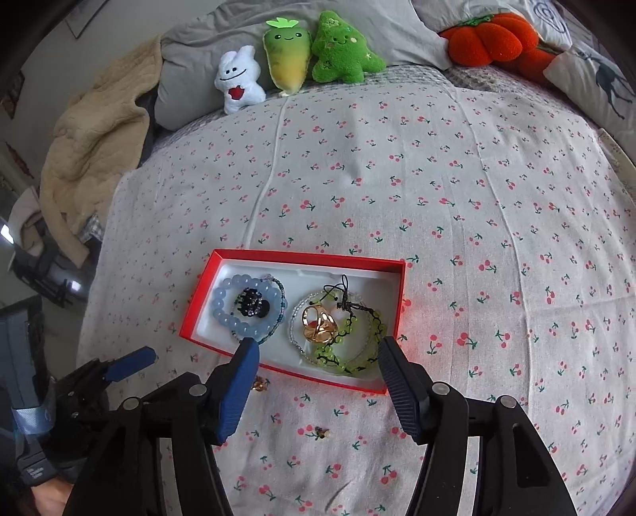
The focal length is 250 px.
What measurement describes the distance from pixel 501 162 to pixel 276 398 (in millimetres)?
386

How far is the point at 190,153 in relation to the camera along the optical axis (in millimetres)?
389

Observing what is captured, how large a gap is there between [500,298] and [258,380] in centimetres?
23.5

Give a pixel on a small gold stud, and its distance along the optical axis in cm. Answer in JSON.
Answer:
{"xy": [321, 433], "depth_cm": 17.4}

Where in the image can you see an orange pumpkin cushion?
[485, 40]

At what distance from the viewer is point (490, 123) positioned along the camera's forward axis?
0.801 feet

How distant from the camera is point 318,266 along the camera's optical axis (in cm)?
19.8

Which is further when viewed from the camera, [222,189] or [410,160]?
[222,189]

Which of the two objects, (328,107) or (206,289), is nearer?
(206,289)

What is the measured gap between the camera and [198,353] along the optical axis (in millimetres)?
234

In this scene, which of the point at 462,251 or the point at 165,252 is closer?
the point at 462,251

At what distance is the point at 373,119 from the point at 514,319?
1.009ft

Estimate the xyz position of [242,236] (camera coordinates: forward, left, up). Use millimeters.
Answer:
(284, 93, 52)

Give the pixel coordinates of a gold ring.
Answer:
(260, 383)

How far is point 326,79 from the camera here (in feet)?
1.338

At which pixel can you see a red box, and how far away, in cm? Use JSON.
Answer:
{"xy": [199, 306], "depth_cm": 20.9}

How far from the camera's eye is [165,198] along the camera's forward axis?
1.333ft

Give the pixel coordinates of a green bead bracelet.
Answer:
(342,357)

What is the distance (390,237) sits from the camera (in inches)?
9.02

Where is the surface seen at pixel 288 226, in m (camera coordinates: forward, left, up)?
(0.269, 0.034, 0.060)

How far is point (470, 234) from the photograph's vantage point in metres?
0.205

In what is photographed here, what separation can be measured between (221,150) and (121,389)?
1.389ft

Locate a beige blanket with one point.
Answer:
(92, 139)
